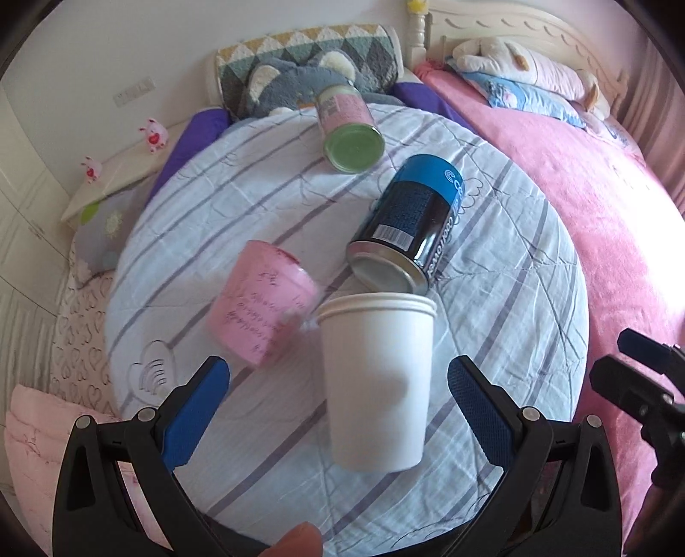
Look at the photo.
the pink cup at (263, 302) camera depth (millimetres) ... 145
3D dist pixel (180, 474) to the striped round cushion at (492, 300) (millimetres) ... 289
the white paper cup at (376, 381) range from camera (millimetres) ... 117
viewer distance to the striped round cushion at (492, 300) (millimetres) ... 187
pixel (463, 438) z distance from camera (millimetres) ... 142
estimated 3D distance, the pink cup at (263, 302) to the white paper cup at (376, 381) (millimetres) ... 75
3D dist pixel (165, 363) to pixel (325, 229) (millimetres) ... 186
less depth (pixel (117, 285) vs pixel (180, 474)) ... pixel (180, 474)
